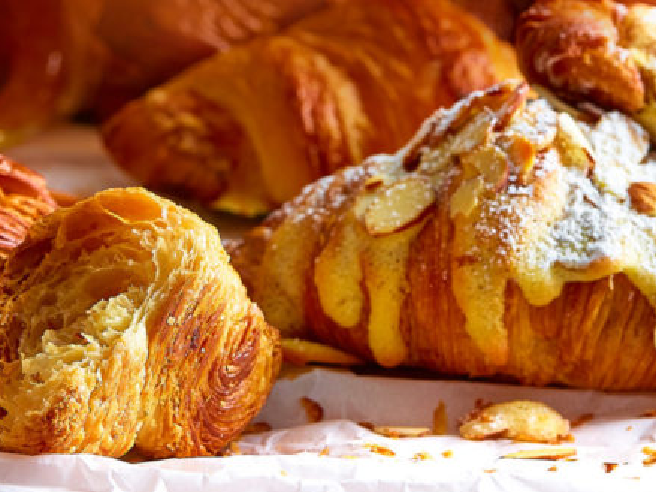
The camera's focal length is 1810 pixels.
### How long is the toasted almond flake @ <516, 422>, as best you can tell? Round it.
1 in.

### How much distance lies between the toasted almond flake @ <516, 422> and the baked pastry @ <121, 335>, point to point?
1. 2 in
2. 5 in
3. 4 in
3.

